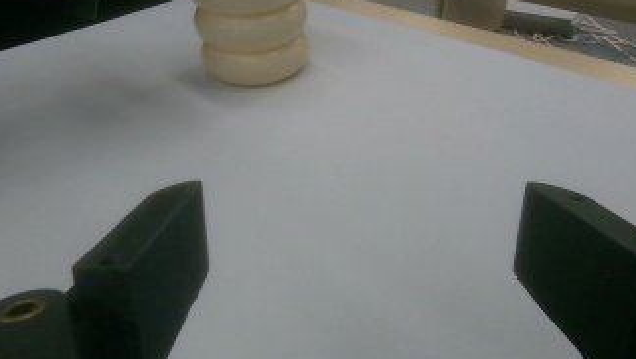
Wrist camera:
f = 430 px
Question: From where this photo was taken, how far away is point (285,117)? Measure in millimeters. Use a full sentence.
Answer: Seen from the camera, point (285,117) lies at a depth of 347 mm.

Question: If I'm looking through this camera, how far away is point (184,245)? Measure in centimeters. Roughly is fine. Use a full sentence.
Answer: The depth of point (184,245) is 8 cm.

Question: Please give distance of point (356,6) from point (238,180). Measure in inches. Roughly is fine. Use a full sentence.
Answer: The distance from point (356,6) to point (238,180) is 16 in.

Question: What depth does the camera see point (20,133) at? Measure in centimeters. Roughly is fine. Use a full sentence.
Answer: Measured from the camera, point (20,133) is 35 cm away.

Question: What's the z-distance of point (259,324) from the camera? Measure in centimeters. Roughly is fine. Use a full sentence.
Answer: Looking through the camera, point (259,324) is about 21 cm away.

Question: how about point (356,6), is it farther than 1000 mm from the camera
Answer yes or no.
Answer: no

